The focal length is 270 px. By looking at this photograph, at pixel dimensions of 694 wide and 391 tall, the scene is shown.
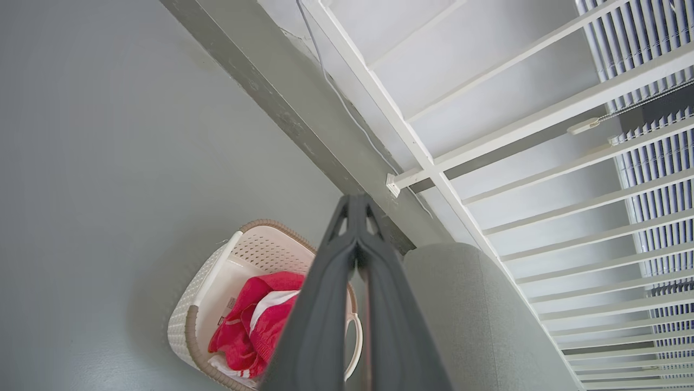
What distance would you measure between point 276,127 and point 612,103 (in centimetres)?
95.7

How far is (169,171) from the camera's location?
1.592 ft

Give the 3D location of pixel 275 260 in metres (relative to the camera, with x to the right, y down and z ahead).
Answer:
(-0.131, 0.135, 0.487)

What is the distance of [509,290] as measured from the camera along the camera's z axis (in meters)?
0.683

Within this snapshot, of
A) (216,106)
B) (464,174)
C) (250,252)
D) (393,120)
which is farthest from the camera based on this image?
(464,174)

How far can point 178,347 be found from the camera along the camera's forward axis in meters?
0.336

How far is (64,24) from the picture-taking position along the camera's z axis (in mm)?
430

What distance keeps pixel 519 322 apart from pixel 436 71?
0.795 m

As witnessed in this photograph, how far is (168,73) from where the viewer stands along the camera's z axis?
0.556 metres

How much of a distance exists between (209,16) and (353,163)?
1.736 feet

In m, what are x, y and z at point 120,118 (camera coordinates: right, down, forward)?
(-0.398, -0.120, 0.452)

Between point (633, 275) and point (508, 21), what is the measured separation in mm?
1158

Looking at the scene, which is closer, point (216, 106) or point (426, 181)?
point (216, 106)

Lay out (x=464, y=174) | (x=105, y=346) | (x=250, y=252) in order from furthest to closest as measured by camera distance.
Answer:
(x=464, y=174) > (x=250, y=252) > (x=105, y=346)

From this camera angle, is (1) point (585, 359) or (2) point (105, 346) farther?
(1) point (585, 359)

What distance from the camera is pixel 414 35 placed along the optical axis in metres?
0.658

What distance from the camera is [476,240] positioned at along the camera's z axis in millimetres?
1061

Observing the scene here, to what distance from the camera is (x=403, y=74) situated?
3.120 ft

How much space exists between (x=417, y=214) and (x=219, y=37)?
0.896m

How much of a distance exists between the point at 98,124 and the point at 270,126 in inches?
14.69

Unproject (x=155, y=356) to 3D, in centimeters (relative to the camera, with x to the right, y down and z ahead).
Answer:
(-27.6, 24.6, 36.9)

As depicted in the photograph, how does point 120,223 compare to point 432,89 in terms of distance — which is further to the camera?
point 432,89

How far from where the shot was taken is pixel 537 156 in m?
0.989
